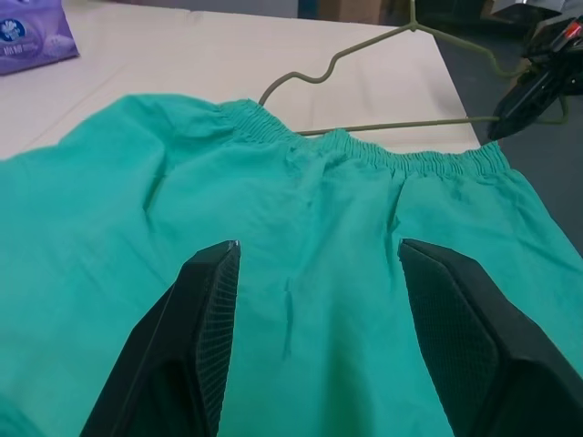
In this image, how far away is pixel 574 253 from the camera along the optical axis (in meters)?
0.215

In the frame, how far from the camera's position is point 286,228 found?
0.206 meters

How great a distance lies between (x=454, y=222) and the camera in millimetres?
213

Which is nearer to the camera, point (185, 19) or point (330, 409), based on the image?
point (330, 409)

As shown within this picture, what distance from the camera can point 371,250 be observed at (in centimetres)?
19.8

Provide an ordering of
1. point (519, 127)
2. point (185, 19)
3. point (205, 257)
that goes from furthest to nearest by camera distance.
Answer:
1. point (185, 19)
2. point (519, 127)
3. point (205, 257)

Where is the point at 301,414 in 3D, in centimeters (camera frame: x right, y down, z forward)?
(0.4, 7.5, 13.8)

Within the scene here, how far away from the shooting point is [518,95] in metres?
0.296

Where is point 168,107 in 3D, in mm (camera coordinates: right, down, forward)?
(-94, -87, 273)

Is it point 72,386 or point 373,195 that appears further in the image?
point 373,195

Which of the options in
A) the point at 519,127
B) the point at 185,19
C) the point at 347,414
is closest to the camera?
the point at 347,414

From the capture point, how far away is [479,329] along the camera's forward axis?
0.064 m

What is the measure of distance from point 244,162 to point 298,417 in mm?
162

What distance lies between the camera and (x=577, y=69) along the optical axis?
27.3 centimetres

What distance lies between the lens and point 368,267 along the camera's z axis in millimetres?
189

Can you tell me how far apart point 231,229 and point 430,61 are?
40.1 cm

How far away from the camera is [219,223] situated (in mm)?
204

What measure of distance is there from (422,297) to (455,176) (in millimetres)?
198

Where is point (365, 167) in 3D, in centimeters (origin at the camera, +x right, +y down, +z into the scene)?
(5.2, -3.7, 25.3)

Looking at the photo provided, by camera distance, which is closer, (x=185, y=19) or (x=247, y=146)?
(x=247, y=146)

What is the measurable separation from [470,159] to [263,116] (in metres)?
0.163

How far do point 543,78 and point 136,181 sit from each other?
31.5cm

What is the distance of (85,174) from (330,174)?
16.1 cm
